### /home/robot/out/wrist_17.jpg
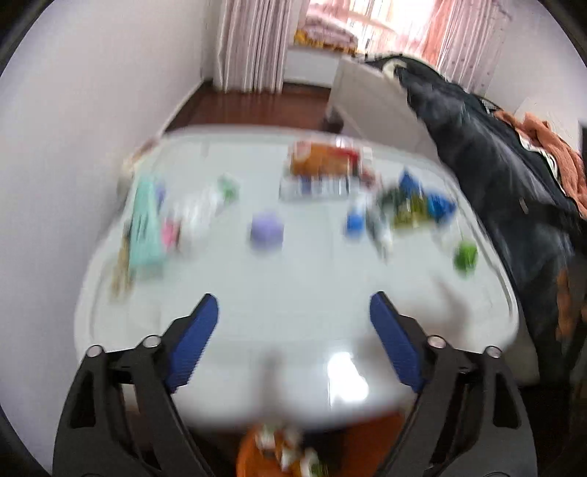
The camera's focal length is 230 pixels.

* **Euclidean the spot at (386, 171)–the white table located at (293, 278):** 29.6 centimetres
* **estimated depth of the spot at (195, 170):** 31.5 centimetres
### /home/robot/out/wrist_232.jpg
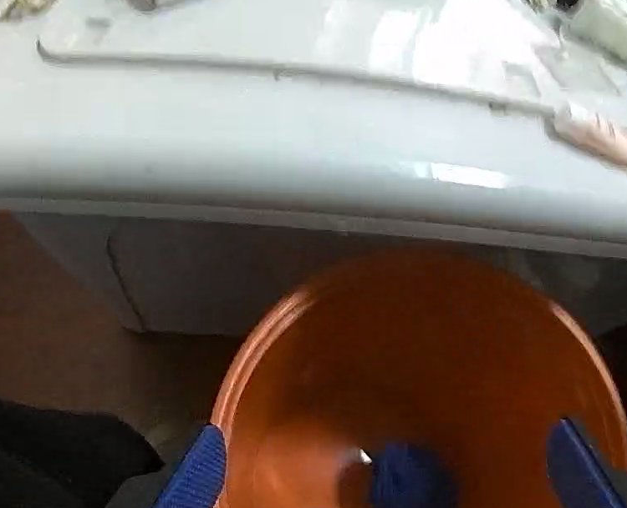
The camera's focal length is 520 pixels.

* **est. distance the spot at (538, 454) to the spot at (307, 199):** 25.5 centimetres
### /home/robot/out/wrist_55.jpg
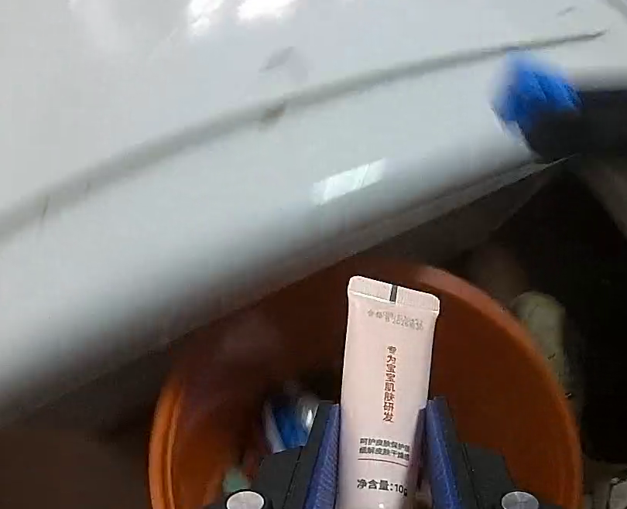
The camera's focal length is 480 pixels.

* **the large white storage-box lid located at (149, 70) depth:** 22.8 centimetres
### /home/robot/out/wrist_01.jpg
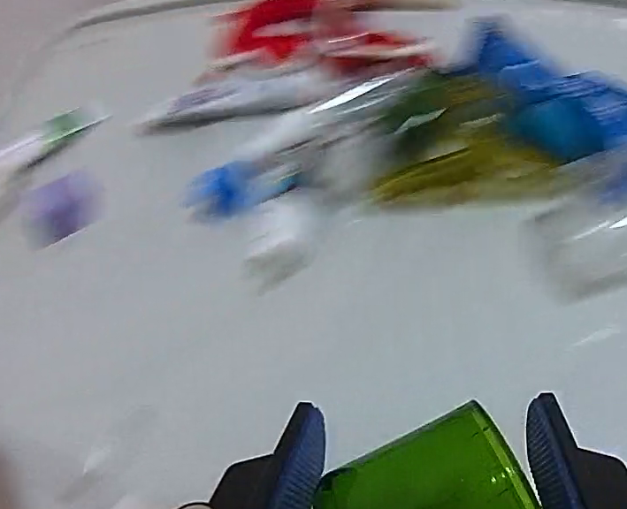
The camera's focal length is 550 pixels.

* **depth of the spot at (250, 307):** 23.0 centimetres
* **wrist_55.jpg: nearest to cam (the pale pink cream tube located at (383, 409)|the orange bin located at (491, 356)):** The pale pink cream tube
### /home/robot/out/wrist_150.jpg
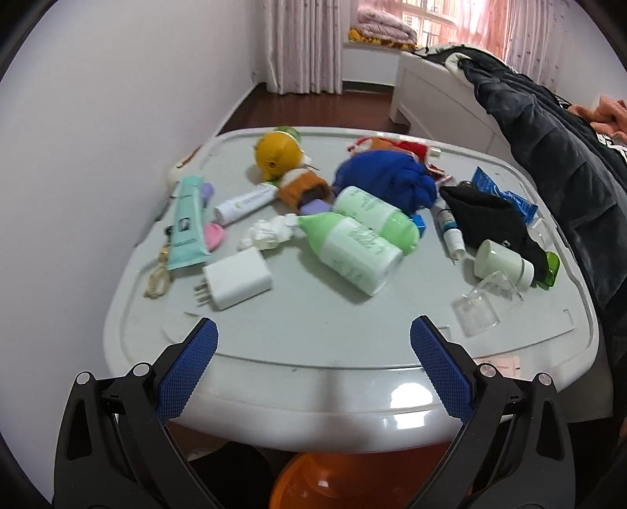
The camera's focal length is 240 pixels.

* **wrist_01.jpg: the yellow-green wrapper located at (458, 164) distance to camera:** 23.9 centimetres
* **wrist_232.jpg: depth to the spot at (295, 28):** 24.3 centimetres
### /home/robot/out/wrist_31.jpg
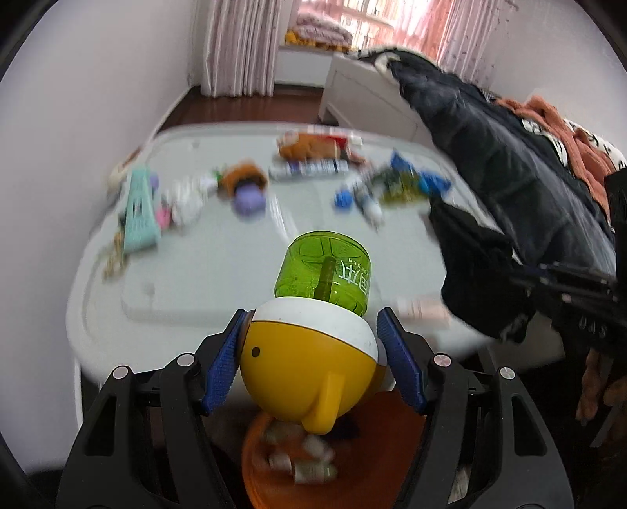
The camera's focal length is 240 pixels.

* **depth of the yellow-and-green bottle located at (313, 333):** 7.9 centimetres
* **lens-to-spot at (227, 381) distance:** 7.6 centimetres
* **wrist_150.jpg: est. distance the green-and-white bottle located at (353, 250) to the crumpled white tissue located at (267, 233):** 8.0 centimetres
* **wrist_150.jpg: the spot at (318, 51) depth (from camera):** 124.7 centimetres
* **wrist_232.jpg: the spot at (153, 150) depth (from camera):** 19.4 centimetres
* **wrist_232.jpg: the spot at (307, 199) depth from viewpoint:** 19.8 centimetres
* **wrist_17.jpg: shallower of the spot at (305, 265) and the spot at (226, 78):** The spot at (305, 265)
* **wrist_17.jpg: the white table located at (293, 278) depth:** 23.7 centimetres
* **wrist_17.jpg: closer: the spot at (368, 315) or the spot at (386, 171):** The spot at (368, 315)
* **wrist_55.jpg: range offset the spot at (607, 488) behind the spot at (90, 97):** 19.7 centimetres
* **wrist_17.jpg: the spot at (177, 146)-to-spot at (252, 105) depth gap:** 104.3 centimetres
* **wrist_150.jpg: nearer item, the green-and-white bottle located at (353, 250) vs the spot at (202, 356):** The spot at (202, 356)
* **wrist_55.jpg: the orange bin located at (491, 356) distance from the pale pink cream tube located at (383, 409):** 18.6 centimetres
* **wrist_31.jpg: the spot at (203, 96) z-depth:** 144.8 centimetres
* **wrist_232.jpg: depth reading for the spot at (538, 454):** 31.7 centimetres
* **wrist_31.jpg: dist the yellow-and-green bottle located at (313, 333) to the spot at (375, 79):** 101.9 centimetres
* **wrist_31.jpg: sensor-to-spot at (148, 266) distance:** 20.5 centimetres
